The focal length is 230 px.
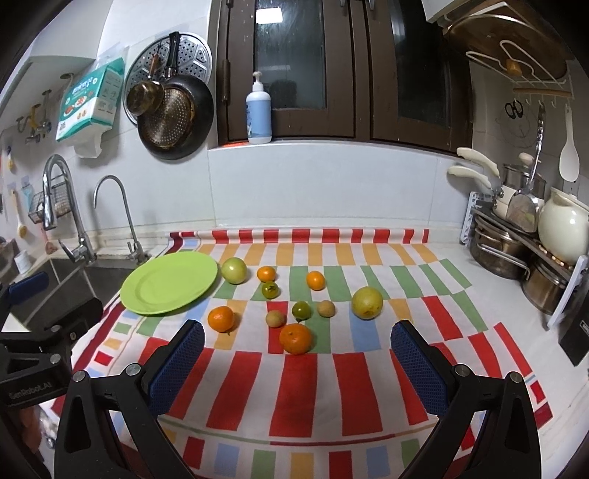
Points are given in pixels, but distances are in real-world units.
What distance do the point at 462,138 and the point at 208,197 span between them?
2.534ft

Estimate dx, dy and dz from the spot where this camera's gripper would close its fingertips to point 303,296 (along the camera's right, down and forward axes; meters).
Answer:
(0.009, 0.038, 0.258)

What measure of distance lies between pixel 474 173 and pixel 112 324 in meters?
0.865

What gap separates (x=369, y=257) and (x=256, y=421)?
1.351 ft

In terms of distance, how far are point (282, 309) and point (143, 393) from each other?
0.309m

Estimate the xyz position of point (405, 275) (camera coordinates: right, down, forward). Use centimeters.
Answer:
(22.6, 4.6, 43.5)

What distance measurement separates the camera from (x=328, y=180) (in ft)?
1.717

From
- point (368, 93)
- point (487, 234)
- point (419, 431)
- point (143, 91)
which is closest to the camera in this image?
point (419, 431)

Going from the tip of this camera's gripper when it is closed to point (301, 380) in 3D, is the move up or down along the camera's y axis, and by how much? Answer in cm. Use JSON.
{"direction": "down", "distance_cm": 11.5}

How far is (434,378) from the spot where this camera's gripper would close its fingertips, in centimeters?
8.3

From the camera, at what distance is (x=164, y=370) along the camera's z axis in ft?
0.216

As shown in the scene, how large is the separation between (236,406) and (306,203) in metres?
0.464

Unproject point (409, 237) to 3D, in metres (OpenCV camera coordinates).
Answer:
(0.299, -0.044, 0.558)

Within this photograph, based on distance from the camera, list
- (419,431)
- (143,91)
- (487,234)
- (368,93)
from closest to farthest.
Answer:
(419,431)
(143,91)
(487,234)
(368,93)

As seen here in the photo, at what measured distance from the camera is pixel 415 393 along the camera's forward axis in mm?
207

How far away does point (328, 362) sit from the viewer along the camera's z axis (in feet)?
0.870

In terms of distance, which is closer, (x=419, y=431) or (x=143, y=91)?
(x=419, y=431)

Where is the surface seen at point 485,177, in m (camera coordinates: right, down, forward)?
(0.482, -0.195, 0.408)

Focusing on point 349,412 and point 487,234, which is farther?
point 487,234

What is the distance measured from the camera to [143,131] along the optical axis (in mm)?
412

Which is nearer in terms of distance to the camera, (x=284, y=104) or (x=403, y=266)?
(x=403, y=266)

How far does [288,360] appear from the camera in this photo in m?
0.269

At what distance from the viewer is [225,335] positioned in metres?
0.305

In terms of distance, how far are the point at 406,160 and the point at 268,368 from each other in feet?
1.772

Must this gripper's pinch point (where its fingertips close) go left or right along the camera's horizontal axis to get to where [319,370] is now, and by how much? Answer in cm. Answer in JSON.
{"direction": "right", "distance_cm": 2.6}

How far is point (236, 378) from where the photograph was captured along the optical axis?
0.243 m

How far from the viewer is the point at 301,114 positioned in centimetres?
50.6
